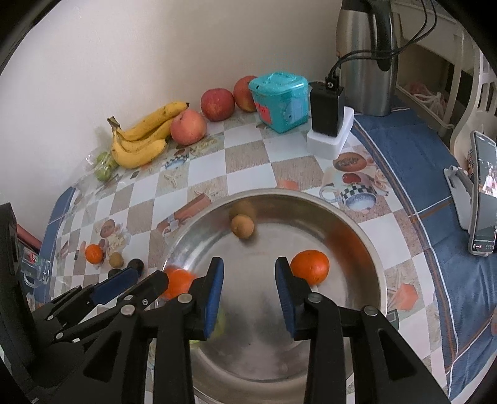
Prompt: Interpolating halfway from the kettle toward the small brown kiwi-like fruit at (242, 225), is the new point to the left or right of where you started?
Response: left

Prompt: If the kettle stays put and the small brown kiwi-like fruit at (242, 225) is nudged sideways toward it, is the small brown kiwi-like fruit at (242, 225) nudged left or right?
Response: right

